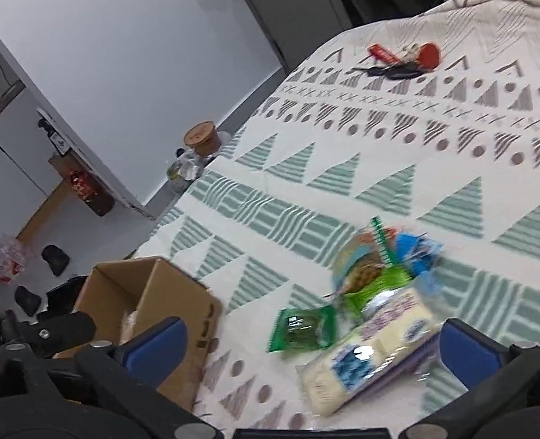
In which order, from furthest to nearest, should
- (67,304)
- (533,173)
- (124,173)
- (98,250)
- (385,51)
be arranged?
(98,250), (124,173), (67,304), (385,51), (533,173)

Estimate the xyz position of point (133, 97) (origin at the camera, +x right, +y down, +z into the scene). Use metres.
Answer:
(-0.527, -0.462, 1.395)

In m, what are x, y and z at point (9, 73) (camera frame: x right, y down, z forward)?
(-1.944, -1.056, 2.296)

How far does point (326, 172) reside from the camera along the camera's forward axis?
19.02 inches

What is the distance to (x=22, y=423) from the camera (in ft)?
0.168

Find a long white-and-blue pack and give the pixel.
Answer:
(372, 355)

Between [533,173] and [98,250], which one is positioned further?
[98,250]

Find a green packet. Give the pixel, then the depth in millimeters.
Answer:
(303, 328), 321 millimeters

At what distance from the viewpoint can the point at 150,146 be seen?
4.906ft

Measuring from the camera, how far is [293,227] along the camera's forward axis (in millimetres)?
453

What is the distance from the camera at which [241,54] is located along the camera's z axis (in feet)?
5.347

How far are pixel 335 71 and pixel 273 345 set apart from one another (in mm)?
479

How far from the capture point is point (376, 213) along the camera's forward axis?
0.397m

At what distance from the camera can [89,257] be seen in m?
1.661

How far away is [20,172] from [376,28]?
2.384 meters

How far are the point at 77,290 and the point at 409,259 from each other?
1106 millimetres

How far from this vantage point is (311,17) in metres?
1.419

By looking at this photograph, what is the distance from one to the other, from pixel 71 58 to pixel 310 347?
1342mm

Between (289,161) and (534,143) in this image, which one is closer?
(534,143)
